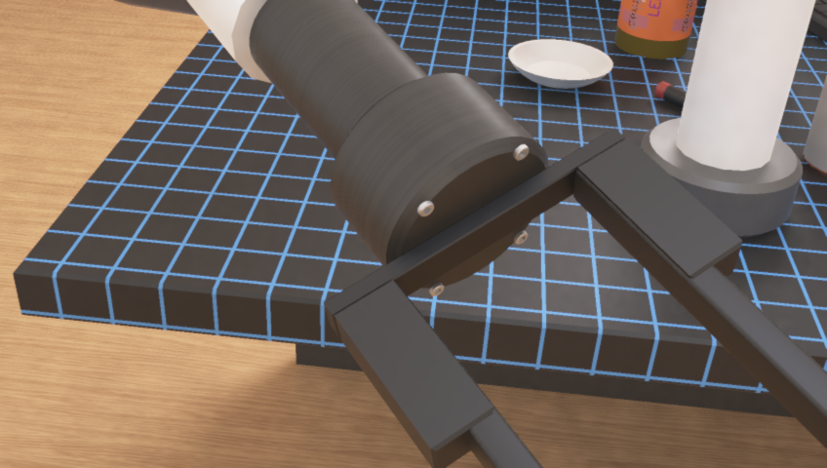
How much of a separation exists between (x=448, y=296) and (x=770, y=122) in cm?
20.4

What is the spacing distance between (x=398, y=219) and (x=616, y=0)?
2.174 ft

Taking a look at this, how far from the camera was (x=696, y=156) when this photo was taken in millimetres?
534

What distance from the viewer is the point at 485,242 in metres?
0.294

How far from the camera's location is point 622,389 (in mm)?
1358

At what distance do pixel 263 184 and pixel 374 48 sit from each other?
0.845 ft

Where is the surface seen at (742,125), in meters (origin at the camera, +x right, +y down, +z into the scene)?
(0.178, -0.059, 0.514)

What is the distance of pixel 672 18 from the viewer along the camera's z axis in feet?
2.425

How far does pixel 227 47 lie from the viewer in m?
0.350

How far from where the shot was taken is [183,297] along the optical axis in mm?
473

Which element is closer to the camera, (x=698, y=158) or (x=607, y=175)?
(x=607, y=175)

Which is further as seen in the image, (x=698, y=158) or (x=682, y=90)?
(x=682, y=90)

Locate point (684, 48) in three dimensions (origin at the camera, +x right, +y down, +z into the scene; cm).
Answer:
(21.7, -14.9, 76.3)

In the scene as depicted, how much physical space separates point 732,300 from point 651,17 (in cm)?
52.2

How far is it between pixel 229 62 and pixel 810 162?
16.19 inches

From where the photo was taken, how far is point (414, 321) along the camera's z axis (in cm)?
26.7

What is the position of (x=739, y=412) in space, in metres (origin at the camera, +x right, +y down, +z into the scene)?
(0.465, 0.255, 1.356)

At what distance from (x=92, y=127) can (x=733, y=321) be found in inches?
75.34

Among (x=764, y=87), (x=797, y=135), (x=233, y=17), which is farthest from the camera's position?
(x=797, y=135)

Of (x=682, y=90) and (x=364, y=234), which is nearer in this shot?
(x=364, y=234)

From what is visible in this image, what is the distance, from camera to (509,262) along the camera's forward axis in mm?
503

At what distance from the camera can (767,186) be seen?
1.699ft

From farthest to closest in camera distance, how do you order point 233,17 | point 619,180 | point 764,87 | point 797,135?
1. point 797,135
2. point 764,87
3. point 233,17
4. point 619,180
